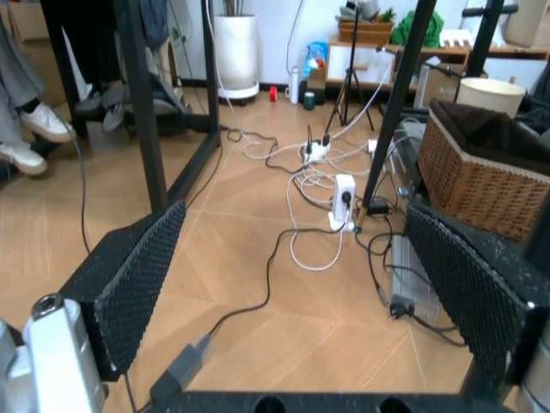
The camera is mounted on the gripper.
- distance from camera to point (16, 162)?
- Around 50.6 in.
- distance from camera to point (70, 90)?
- Around 65.1 in.
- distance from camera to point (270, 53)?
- Around 96.0 in.
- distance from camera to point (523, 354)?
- Around 2.8 in.
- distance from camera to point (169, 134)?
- Around 71.3 in.
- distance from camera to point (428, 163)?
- Around 44.4 in.
